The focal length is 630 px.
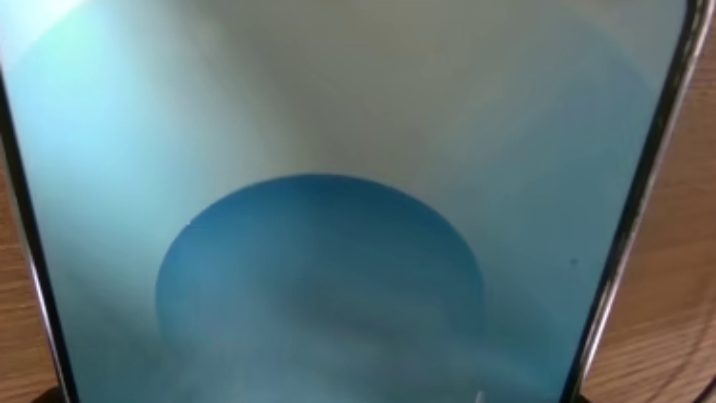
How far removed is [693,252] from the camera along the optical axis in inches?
8.54

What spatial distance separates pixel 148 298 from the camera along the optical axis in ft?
0.230

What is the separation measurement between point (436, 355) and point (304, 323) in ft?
0.056

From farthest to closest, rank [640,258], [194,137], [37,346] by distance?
1. [640,258]
2. [37,346]
3. [194,137]

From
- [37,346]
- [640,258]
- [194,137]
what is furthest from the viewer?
[640,258]

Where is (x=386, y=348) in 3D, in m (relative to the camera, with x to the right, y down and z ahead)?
(0.003, 0.018, 0.076)

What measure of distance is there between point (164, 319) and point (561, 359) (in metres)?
0.049

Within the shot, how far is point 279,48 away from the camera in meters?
0.058

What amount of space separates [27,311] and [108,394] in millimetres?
47

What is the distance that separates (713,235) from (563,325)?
16.8cm

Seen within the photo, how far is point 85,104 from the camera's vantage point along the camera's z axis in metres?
0.059

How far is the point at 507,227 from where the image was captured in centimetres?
6.9

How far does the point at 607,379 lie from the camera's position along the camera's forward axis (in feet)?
0.790

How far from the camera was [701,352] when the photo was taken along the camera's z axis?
0.267 metres

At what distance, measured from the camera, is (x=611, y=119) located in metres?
0.064

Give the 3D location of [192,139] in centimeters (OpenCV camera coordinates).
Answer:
(-1.7, -0.6, 6.2)

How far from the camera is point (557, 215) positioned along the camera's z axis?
69mm

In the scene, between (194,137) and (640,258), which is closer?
(194,137)

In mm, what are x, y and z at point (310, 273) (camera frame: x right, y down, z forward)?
(-6, 8, 70)

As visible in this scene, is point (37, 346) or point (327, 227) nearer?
point (327, 227)

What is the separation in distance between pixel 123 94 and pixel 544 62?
40mm
